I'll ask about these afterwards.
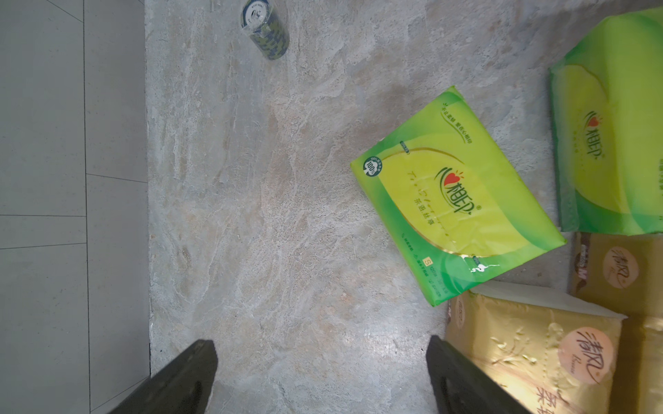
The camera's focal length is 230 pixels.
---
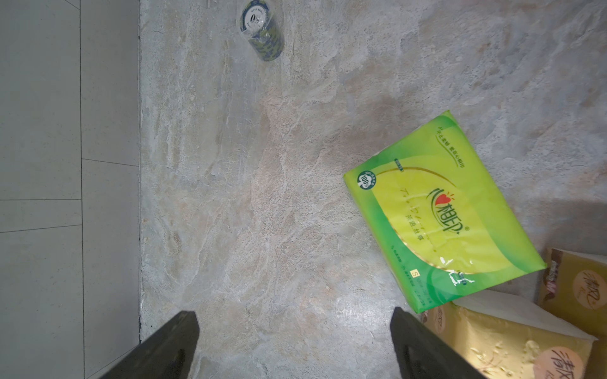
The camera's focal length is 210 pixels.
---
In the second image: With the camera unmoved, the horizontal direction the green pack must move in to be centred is left.
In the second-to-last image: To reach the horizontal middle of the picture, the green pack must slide left.
